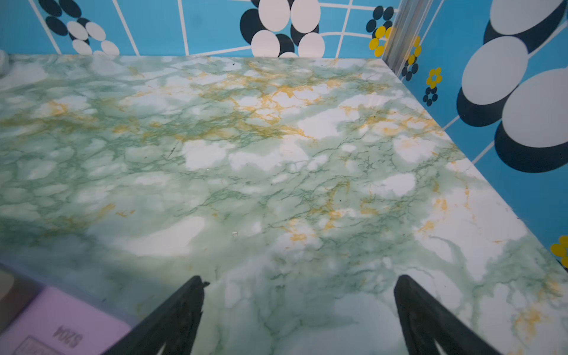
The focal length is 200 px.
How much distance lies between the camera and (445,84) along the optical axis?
1.123 ft

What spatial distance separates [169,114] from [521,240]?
37.2cm

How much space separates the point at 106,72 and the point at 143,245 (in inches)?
10.63

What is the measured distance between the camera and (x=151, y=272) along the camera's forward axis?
13.1 cm

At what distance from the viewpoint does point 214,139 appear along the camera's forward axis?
214mm

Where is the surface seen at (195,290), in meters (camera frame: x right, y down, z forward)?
(-0.042, 0.045, 0.083)

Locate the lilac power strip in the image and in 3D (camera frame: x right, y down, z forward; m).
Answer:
(61, 323), at (-0.107, 0.063, 0.091)

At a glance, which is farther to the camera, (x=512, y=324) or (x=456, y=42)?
(x=456, y=42)

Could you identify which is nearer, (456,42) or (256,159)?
(256,159)

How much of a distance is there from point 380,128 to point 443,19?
0.854 feet

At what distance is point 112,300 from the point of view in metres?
0.118

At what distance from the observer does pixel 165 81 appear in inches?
10.74

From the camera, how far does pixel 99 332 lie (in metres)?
0.090

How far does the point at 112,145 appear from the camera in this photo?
197 millimetres

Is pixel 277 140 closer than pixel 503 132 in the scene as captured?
Yes

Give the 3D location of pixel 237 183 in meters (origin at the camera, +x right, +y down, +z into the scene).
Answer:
(-0.053, 0.008, 0.182)

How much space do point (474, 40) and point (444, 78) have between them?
2.29 inches

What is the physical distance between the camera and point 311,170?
0.656 feet
